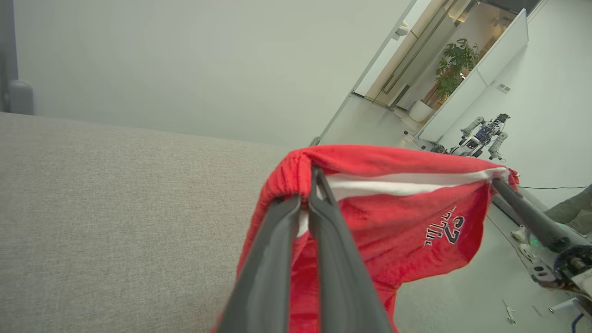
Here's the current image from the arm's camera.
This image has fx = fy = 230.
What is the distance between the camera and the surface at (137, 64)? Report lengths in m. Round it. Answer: Approx. 0.51 m
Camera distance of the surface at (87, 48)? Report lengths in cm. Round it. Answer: Approx. 45 cm
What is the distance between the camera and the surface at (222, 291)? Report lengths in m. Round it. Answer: Approx. 0.22 m
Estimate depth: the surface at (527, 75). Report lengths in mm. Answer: Approx. 2655 mm
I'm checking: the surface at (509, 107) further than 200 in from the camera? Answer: Nope
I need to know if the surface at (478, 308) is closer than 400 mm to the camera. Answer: Nope
